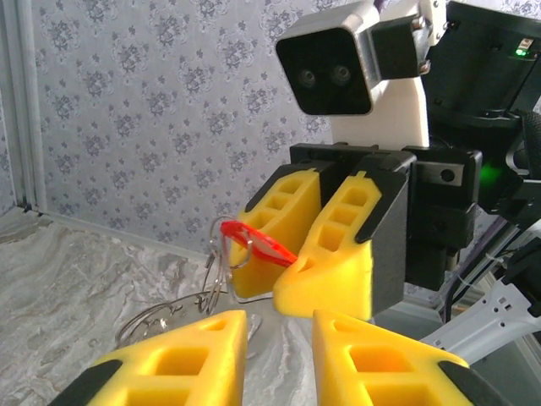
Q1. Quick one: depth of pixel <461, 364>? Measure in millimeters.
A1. 63

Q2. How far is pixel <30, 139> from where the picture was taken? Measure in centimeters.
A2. 65.4

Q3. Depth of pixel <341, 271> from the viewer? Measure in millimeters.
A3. 114

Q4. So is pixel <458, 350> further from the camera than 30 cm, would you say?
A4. yes

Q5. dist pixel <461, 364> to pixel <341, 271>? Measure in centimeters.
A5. 5.4

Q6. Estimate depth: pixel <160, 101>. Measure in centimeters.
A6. 61.7

